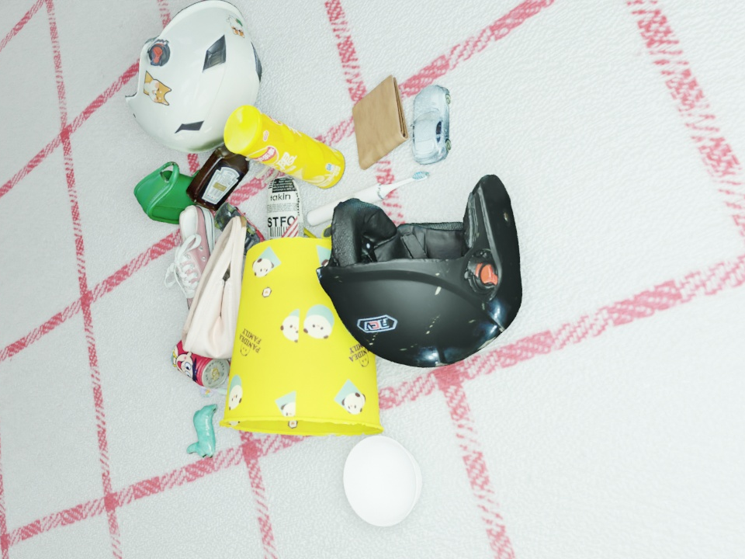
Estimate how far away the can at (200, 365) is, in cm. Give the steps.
Opposite edges: (171, 355), (228, 379)
Physical span ≈ 10.8 cm
Span in the image = sqrt((228 - 171)^2 + (379 - 355)^2) = 62 px
Focal length ≈ 710 px
Distance from the camera = focal length * physical span / span in the image = 710 * 10.8 / 62 = 123.7 cm
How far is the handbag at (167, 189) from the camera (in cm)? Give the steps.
Opposite edges: (188, 175), (151, 219)
Physical span ≈ 10.8 cm
Span in the image = sqrt((188 - 151)^2 + (219 - 175)^2) = 57 px
Distance from the camera = focal length * physical span / span in the image = 710 * 10.8 / 57 = 134.5 cm
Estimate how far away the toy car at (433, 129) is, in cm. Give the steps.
Opposite edges: (430, 85), (430, 163)
Physical span ≈ 11.6 cm
Span in the image = 163 - 85 = 78 px
Distance from the camera = focal length * physical span / span in the image = 710 * 11.6 / 78 = 105.6 cm
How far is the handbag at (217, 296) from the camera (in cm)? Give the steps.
Opposite edges: (233, 217), (209, 358)
Physical span ≈ 23.4 cm
Span in the image = sqrt((233 - 209)^2 + (358 - 217)^2) = 143 px
Distance from the camera = focal length * physical span / span in the image = 710 * 23.4 / 143 = 116.2 cm
